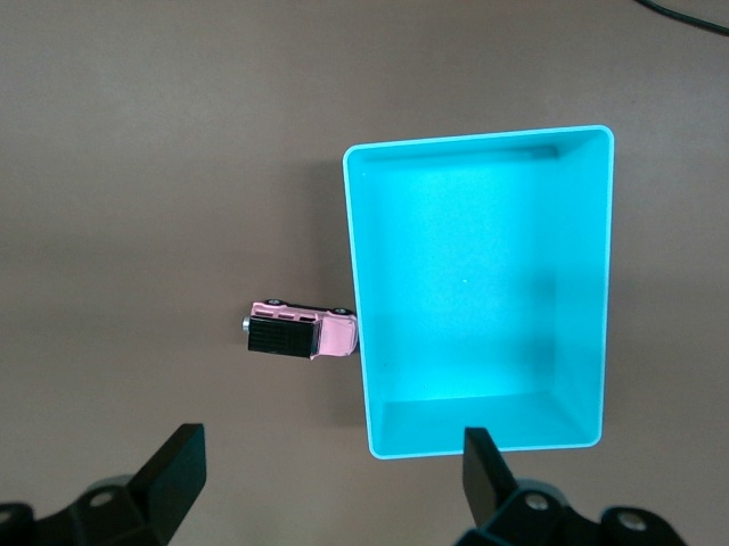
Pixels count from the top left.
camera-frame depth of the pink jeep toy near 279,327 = 0.491 m
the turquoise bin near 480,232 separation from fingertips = 0.389 m
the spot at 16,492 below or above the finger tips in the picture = Below
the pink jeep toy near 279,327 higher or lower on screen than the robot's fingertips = Higher
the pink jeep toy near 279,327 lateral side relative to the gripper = Left
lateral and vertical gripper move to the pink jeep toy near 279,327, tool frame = Left 0.084 m, down 0.036 m
